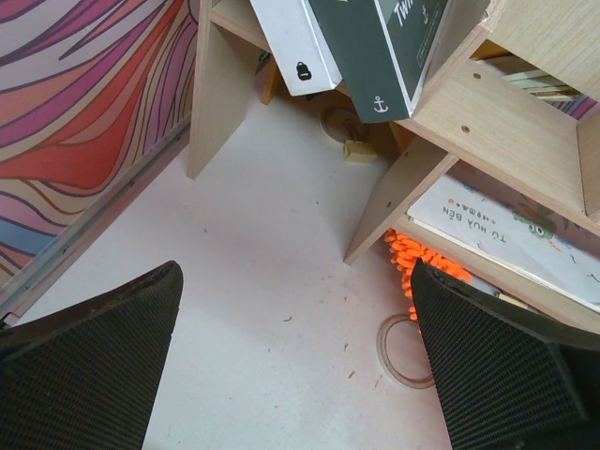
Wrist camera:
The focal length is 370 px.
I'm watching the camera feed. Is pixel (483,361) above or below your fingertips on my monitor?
below
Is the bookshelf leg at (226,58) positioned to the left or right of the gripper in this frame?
left
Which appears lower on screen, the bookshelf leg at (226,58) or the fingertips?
the fingertips
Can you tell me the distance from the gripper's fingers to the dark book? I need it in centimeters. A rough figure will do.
16
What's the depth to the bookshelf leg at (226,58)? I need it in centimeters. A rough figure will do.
39
